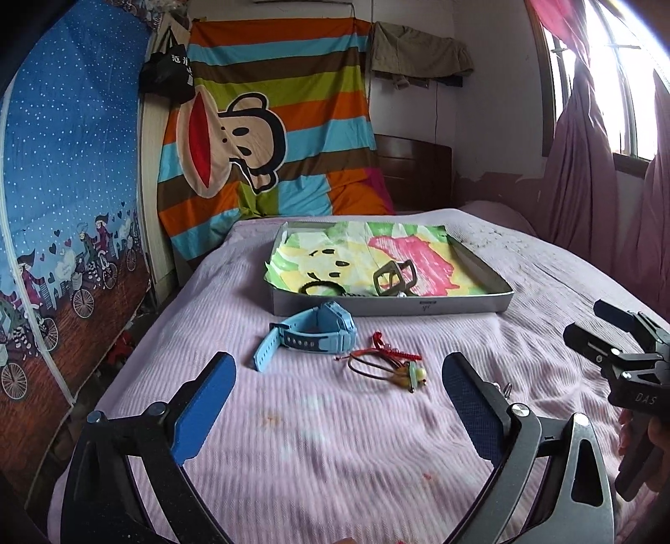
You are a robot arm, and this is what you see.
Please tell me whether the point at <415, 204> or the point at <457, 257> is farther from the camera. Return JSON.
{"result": "point at <415, 204>"}
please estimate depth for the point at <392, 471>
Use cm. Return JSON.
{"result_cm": 12.3}
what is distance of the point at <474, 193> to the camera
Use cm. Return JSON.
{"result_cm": 150.8}
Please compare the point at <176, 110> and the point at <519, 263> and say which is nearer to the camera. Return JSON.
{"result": "point at <519, 263>"}
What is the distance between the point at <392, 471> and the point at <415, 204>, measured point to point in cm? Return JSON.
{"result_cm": 179.7}
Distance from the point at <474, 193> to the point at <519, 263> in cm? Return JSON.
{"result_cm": 134.9}
